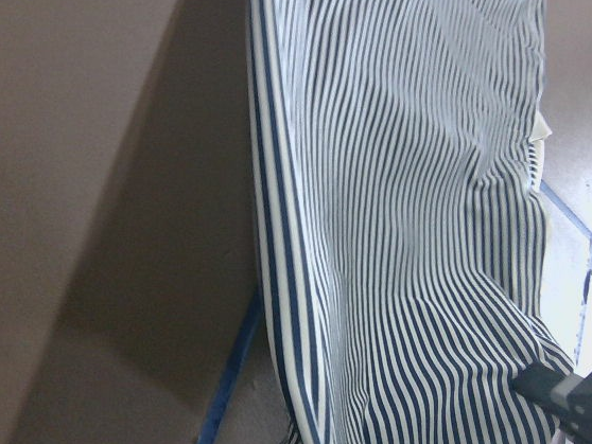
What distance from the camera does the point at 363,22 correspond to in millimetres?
309

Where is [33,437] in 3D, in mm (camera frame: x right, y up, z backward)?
(-108, -89, -199)

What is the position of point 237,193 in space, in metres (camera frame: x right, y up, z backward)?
(-0.032, 0.016, -0.268)

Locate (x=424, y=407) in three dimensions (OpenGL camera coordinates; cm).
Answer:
(7.3, -10.5, -27.8)

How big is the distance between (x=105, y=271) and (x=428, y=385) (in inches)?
7.37

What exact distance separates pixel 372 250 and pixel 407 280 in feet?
0.105

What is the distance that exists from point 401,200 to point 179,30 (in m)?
0.165

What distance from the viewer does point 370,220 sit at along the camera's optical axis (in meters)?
0.302

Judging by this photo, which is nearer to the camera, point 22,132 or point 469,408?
point 22,132

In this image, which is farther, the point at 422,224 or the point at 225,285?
the point at 422,224

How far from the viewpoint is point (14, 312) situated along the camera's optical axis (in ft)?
0.653

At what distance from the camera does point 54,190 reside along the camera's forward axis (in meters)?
0.212

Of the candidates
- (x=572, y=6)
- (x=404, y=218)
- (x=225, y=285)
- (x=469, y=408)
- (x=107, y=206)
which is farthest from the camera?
(x=572, y=6)

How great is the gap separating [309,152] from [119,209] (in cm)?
10.9

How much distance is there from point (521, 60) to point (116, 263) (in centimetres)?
37.5

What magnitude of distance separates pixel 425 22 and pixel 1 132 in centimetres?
27.8

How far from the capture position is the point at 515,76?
41.8cm

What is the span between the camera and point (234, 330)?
0.853 ft

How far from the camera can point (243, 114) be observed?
274 mm

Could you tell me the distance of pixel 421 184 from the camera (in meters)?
0.328

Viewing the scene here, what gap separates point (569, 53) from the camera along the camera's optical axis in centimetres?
54.5

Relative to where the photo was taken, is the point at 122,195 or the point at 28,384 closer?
the point at 28,384

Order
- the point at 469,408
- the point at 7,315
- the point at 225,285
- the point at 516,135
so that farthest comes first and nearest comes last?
the point at 516,135 → the point at 469,408 → the point at 225,285 → the point at 7,315
